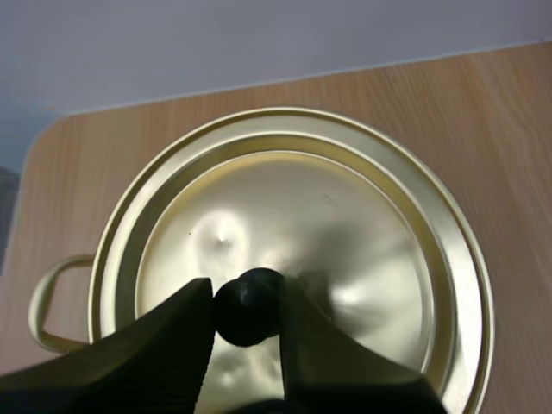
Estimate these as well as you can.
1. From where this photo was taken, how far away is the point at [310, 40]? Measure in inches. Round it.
11 in
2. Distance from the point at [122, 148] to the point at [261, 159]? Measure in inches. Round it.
8 in
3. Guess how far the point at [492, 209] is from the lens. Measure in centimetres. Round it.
25 cm
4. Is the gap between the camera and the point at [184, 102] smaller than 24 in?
Yes
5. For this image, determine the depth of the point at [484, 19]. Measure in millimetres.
262 mm
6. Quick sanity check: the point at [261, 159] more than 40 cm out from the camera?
No
